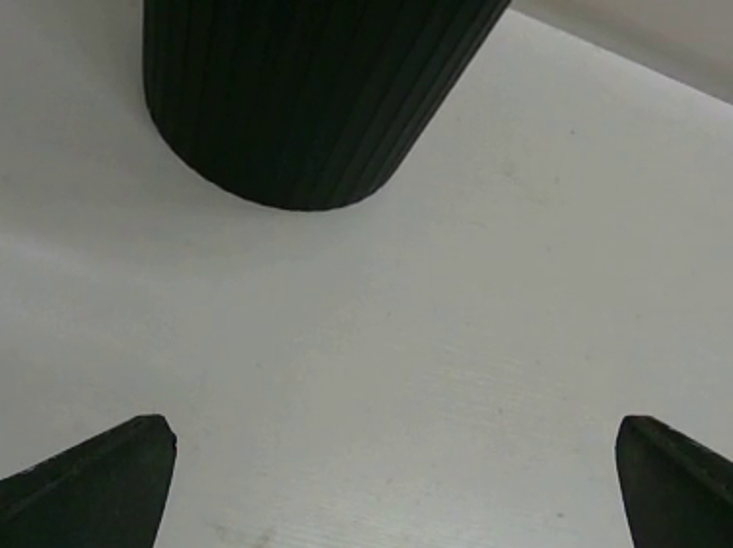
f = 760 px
Q: Is the tool tip left of the bin @ (335, 28)? True or false?
A: False.
Q: Robot self-check: advance 0.1 meters in gripper direction; still short of the bin @ (335, 28)? True or false?
A: True.
